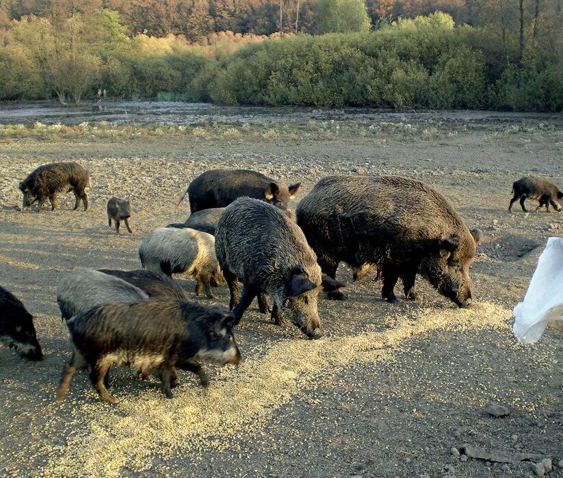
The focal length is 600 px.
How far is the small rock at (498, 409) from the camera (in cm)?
449.2
